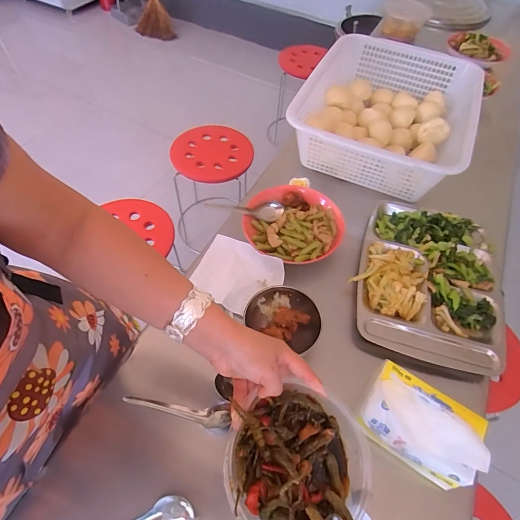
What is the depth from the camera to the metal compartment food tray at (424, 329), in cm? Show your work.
Edges: (382, 201), (496, 379)
Actual size across the view ≈ 39.9 cm
Apparent size = √((496 − 382)² + (379 − 201)²) = 211 px
Focal length ≈ 340 px
Depth = focal length × actual size / apparent size = 340 × 39.9 / 211 = 64.3 cm
